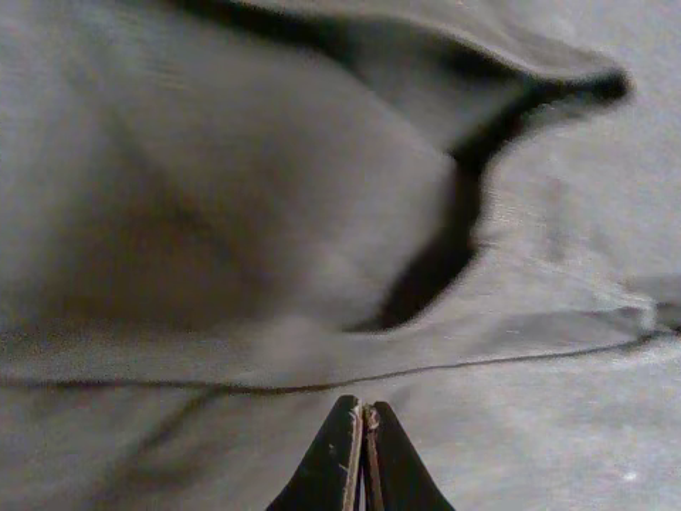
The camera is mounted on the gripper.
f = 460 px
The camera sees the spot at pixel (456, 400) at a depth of 14.9 cm.
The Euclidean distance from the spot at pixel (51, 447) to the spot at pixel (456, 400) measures 12.0 cm.
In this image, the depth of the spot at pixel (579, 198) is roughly 14.3 cm.
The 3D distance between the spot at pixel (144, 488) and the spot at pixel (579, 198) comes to 16.1 cm.
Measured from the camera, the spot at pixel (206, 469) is 14.1 cm away.
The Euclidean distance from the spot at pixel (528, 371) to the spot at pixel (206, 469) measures 10.7 cm.
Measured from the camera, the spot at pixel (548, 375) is 15.2 cm away.
